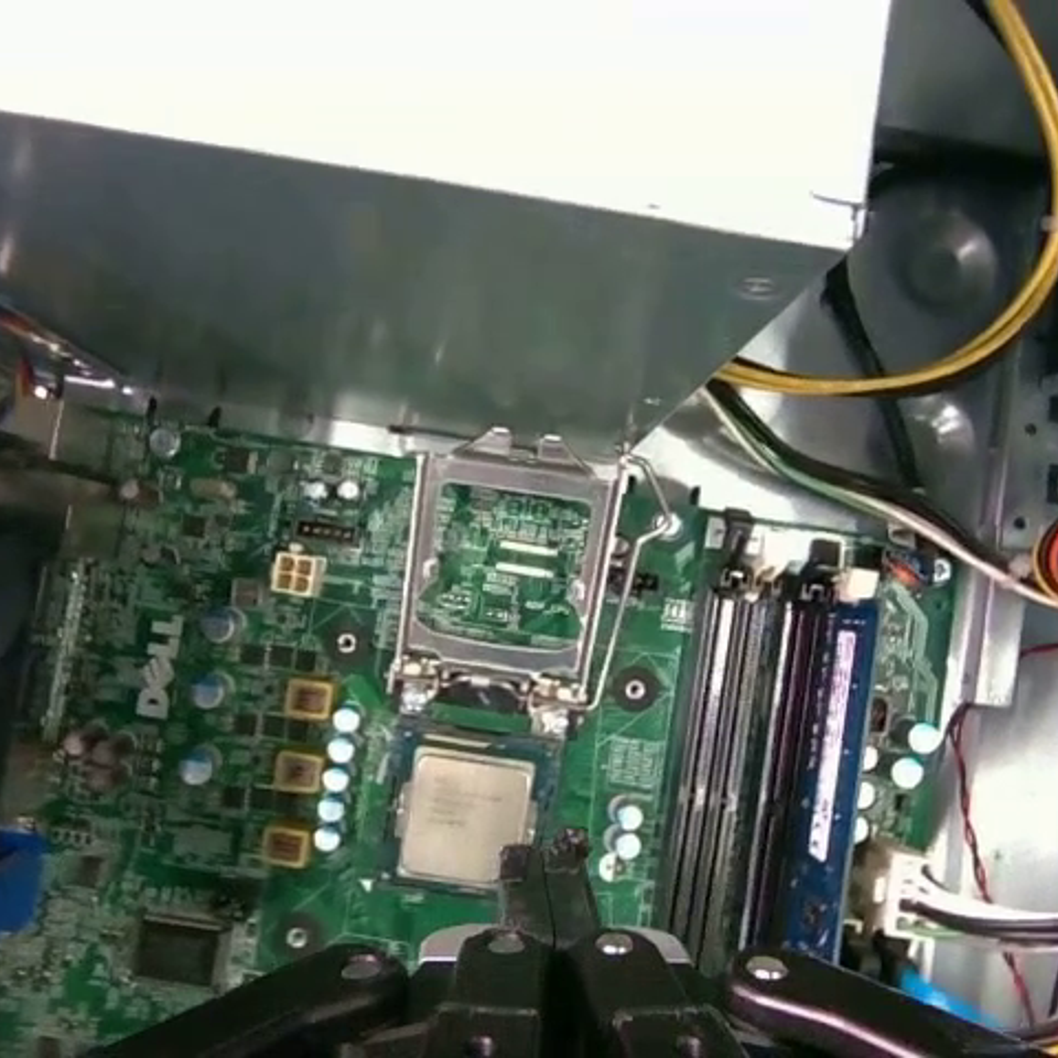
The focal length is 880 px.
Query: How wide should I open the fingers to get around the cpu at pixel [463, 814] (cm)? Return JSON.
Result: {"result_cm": 3.4}
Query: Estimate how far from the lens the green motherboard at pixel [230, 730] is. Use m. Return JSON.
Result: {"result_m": 0.223}
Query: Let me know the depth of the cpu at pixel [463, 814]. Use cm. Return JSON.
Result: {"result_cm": 21.8}
